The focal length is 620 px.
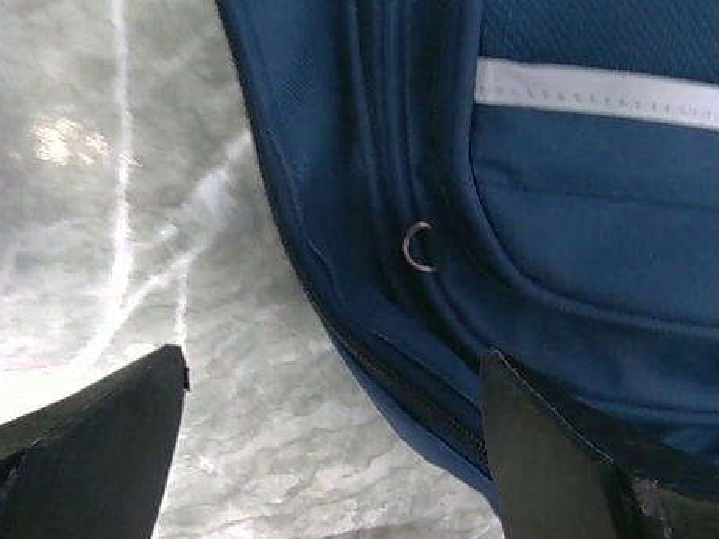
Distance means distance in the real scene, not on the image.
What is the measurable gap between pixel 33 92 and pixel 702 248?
0.188 m

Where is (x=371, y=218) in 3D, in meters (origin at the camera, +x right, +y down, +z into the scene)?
(0.003, -0.013, 0.161)

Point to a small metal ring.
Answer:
(417, 245)

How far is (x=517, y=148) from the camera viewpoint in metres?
0.143

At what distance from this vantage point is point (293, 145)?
15.4 cm

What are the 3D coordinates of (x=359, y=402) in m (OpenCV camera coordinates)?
(0.000, 0.047, 0.216)

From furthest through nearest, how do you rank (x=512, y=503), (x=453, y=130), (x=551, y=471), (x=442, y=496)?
(x=442, y=496)
(x=453, y=130)
(x=512, y=503)
(x=551, y=471)

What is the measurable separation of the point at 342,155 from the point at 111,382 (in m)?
0.079

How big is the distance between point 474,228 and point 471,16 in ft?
0.154

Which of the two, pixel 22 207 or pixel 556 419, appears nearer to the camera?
pixel 556 419

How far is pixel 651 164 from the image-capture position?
0.489 ft

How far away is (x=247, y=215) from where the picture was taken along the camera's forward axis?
0.639 feet

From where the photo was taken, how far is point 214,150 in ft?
0.619

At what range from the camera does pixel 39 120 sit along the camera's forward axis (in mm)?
177

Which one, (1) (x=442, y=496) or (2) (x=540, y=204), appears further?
(1) (x=442, y=496)

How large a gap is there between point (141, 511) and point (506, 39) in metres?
0.126

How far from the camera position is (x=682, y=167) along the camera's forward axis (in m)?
0.151

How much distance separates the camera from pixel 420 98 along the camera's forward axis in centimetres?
14.6
